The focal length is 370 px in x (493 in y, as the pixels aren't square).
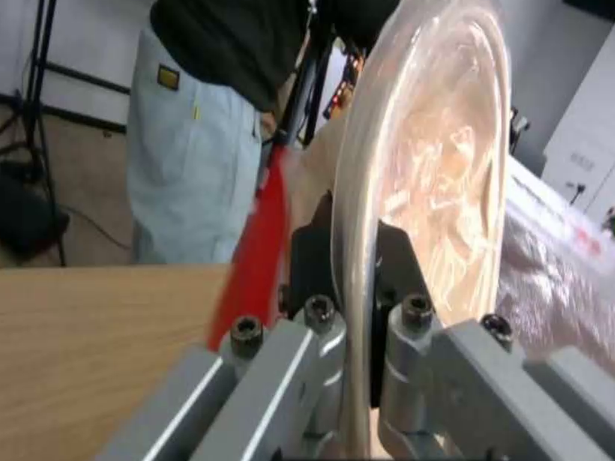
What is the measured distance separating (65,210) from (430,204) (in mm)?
1909

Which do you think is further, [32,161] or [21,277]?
[32,161]

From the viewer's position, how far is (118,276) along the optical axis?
46.6cm

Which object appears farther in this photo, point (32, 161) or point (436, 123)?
point (32, 161)

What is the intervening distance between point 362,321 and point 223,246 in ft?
2.507

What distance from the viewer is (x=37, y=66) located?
1.559 m

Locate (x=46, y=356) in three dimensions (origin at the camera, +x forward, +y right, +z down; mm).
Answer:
(347, -249, 90)

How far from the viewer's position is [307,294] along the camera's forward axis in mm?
109

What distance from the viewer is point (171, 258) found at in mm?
793

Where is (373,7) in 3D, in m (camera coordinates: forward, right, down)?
(0.703, 0.129, -0.327)

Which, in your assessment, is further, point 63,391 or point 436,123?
point 63,391

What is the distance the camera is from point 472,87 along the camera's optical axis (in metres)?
0.172

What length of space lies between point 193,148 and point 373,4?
0.419 metres

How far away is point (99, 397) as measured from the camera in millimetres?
344

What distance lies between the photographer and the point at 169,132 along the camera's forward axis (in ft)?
2.440

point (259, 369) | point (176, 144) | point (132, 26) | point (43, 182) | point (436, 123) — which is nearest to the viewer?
point (259, 369)

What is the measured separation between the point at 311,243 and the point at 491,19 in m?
0.111

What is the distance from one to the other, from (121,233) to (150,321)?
1.520 metres

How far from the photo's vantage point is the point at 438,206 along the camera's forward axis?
18.6 centimetres

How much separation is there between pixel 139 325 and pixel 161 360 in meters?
0.047

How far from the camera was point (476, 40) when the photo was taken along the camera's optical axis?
0.157 m

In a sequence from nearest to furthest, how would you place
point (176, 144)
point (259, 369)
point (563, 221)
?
point (259, 369) → point (563, 221) → point (176, 144)

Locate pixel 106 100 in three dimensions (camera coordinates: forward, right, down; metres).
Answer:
(2.226, -1.238, -0.598)
